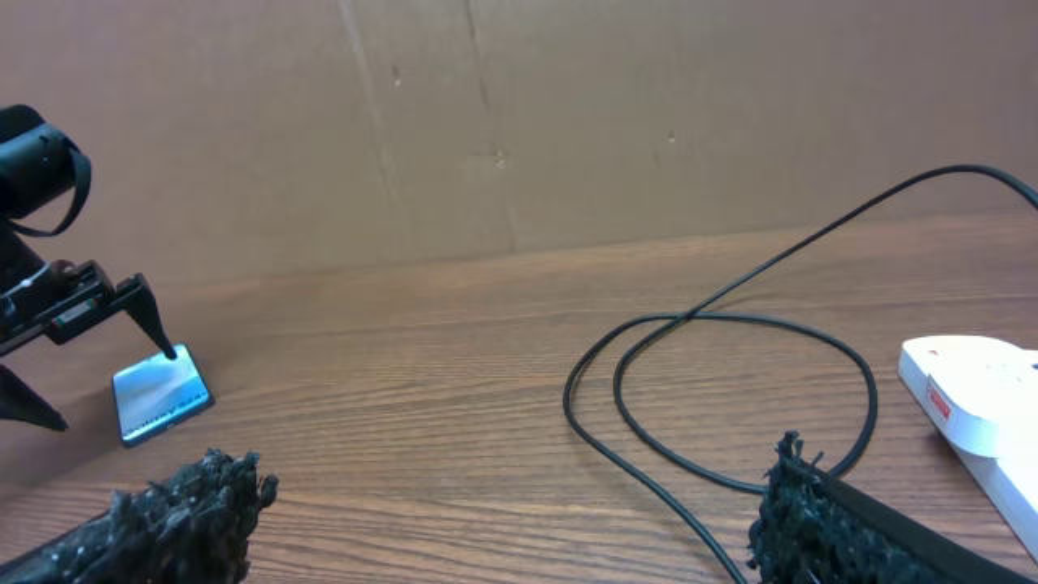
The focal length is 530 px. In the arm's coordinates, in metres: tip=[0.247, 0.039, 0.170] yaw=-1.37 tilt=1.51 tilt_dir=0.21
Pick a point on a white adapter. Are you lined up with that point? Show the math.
White adapter: pixel (967, 373)
Going straight down, the gripper lands: below the picture
Offset right in the picture ≈ 0.213 m
Offset up in the picture ≈ 0.152 m
Picture right, in the arm's axes = (cos(yaw), sin(yaw)) = (cos(-1.37), sin(-1.37)) = (0.199, -0.980)
Picture up, in the arm's axes = (-sin(yaw), cos(yaw)) = (0.980, 0.199)
Move = offset right × picture right + offset up × picture up = 0.213 × (0.199, -0.980) + 0.152 × (0.980, 0.199) = (0.191, -0.178) m
Goal = tip + move = (0.247, 0.039) + (0.191, -0.178) = (0.438, -0.139) m
Length of the move = √(0.191² + (-0.178)²) = 0.261 m
Lined up (within 0.02 m)? 0.261 ≥ 0.02, so no
